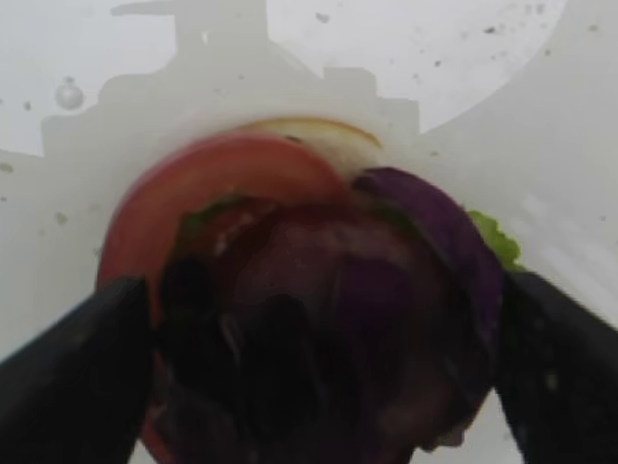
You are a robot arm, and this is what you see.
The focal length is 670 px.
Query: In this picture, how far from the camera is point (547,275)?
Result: Relative to the camera, point (547,275) sits at a depth of 18.7 cm.
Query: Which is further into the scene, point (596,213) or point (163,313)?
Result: Of point (596,213) and point (163,313), the camera is farther from point (596,213).
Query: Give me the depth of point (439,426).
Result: The scene depth at point (439,426) is 14.9 cm.
